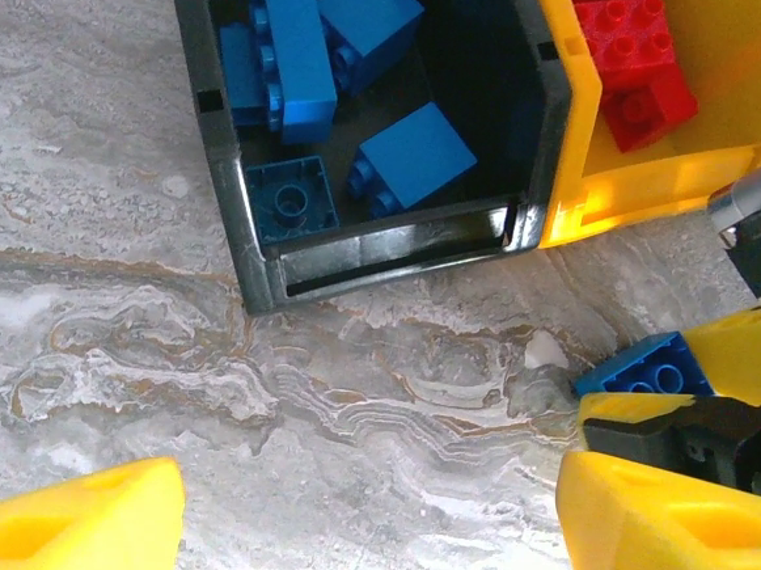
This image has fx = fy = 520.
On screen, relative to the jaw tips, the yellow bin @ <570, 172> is higher.
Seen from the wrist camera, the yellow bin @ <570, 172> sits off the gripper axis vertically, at 3 cm up.
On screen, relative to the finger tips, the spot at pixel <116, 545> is lower.
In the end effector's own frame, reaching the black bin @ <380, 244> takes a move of 0 cm right, 1 cm up and 11 cm forward.
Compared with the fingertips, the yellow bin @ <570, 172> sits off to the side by 7 cm right.
